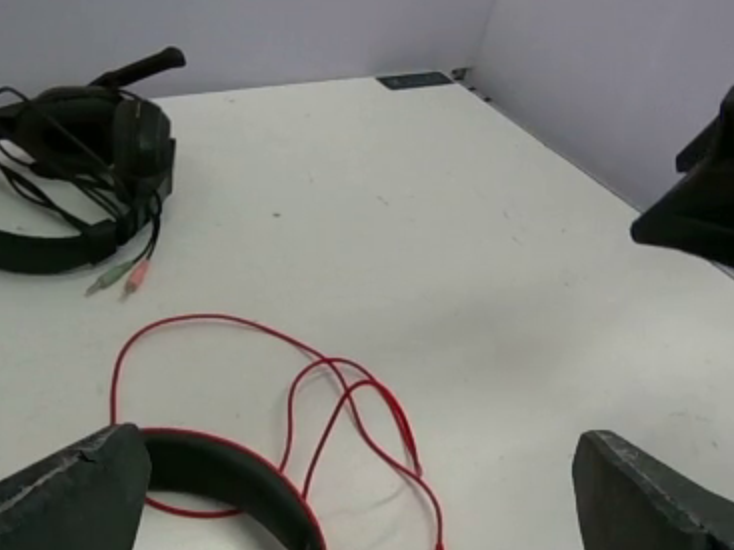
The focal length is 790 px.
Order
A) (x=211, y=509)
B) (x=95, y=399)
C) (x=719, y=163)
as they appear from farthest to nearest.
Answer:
(x=95, y=399) → (x=211, y=509) → (x=719, y=163)

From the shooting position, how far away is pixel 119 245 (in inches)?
23.47

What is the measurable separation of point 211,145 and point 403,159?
0.196m

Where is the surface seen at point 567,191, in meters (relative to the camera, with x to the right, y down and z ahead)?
(0.217, -0.090, 0.859)

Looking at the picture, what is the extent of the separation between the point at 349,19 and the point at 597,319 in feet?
1.508

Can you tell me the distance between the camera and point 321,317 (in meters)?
0.607

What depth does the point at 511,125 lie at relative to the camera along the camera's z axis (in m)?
0.960

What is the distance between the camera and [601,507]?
127mm

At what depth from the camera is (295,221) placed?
0.701 meters

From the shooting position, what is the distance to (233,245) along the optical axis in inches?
25.72

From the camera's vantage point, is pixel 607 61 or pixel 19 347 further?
pixel 607 61

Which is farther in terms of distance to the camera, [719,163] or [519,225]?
[519,225]

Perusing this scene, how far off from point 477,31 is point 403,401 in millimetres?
662

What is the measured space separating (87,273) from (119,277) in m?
0.023

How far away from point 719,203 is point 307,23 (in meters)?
0.574

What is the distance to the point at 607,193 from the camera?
87.6cm

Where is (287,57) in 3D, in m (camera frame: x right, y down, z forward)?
(-0.088, -0.239, 0.899)

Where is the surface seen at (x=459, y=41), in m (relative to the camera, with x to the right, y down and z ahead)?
(0.120, -0.301, 1.050)

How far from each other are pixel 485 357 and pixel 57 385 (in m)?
0.311

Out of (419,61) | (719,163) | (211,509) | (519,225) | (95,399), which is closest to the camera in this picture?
(719,163)

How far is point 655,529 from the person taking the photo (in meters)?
0.101

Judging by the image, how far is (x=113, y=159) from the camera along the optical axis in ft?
2.112

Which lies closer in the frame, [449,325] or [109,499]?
[109,499]
